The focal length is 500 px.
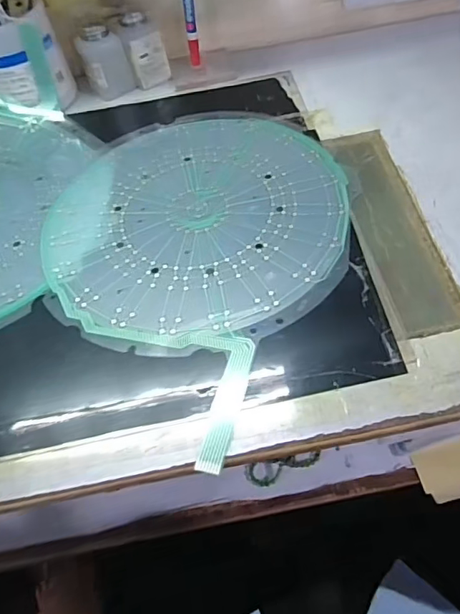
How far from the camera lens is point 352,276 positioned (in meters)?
0.488

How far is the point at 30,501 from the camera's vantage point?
0.416 meters

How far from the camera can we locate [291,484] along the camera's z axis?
0.588 metres

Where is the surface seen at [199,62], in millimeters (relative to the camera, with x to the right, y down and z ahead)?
(-44, -363, 728)

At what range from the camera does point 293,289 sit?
0.489 metres

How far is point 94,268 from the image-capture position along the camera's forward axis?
54.4 cm

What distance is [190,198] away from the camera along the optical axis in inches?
23.12

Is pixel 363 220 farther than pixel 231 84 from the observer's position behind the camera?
No

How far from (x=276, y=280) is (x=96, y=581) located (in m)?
0.393

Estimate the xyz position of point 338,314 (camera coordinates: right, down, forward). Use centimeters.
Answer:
(10.3, 0.6, 46.8)

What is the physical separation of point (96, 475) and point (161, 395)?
78 mm

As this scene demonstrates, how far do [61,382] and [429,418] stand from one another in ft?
1.054

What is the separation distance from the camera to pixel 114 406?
45.3cm

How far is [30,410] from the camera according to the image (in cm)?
46.2

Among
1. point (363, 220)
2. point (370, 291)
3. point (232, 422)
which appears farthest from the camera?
point (363, 220)

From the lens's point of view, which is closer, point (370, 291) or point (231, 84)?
point (370, 291)

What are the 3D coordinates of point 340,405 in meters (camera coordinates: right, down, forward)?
(0.093, 0.082, 0.419)

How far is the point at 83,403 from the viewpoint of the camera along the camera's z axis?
459 millimetres

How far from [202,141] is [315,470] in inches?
16.90

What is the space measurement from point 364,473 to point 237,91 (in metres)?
0.539

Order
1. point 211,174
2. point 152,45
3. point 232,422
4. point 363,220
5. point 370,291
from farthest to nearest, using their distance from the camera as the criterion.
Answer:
point 152,45, point 211,174, point 363,220, point 370,291, point 232,422

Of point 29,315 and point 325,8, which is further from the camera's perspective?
point 325,8

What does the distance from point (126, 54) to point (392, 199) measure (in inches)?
16.86
